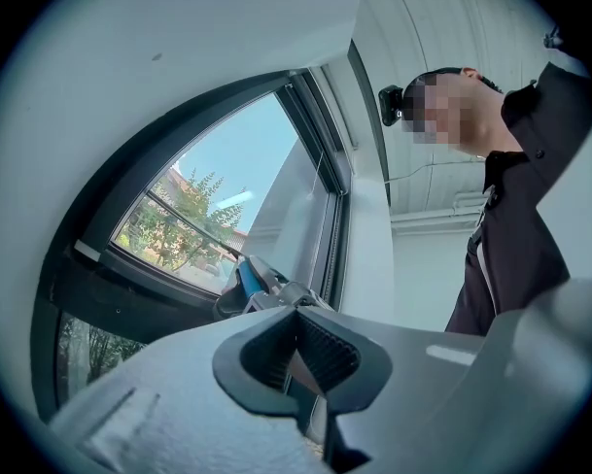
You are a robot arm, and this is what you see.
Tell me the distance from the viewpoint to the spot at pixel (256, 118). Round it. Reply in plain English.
The camera sees the spot at pixel (256, 118) at a depth of 39 centimetres.

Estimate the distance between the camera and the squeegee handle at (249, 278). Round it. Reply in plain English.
From where the picture was taken, the squeegee handle at (249, 278) is about 23 centimetres away.

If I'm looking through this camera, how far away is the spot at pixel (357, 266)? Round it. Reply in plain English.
Measured from the camera, the spot at pixel (357, 266) is 65 centimetres away.

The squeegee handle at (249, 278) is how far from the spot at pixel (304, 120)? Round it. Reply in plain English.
The squeegee handle at (249, 278) lies at a distance from the spot at pixel (304, 120) of about 65 centimetres.

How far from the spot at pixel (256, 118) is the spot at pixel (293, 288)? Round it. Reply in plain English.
The direct distance between the spot at pixel (293, 288) and the spot at pixel (256, 118) works out to 52 centimetres.

